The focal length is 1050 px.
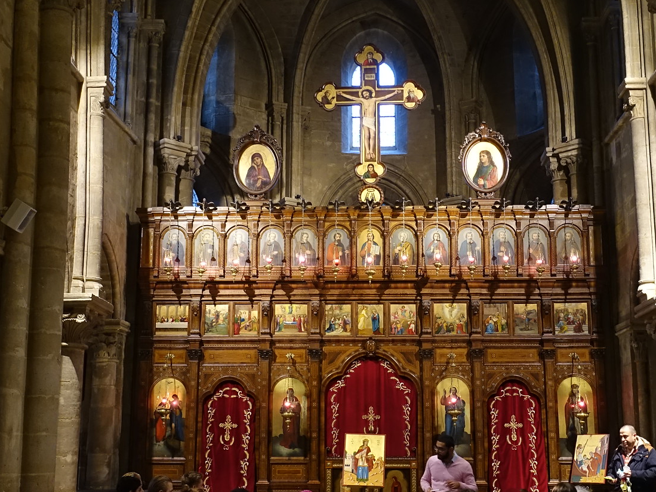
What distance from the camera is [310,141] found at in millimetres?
29229

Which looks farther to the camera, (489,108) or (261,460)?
(489,108)

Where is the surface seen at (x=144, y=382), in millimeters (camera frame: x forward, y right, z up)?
(20837, -3608, -2678)

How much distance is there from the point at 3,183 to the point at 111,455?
8.42 metres

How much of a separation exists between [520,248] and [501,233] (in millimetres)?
487

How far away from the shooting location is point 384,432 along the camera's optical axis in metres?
20.5

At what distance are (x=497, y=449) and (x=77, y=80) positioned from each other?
10.4m

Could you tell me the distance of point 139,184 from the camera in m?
22.2

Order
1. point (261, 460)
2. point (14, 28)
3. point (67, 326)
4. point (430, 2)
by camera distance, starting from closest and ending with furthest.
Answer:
point (14, 28) → point (67, 326) → point (261, 460) → point (430, 2)

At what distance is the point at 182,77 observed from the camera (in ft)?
75.7

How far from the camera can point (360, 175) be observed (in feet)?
70.0

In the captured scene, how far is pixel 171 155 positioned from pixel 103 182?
4.00 m

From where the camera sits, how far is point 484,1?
2795 centimetres

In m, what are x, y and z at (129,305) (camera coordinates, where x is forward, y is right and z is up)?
(21.05, -3.93, -1.18)

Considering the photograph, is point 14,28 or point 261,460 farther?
point 261,460

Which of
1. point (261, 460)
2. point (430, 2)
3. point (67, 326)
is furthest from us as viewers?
point (430, 2)

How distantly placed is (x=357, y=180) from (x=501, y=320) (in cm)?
927

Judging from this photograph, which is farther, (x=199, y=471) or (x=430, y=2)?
(x=430, y=2)

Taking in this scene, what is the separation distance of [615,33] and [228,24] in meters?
11.2

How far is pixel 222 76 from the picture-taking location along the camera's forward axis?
93.0ft

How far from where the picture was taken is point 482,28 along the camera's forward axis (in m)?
28.3

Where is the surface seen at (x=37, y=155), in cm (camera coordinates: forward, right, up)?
(1295, -354, 111)

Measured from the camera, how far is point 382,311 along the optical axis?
20964mm
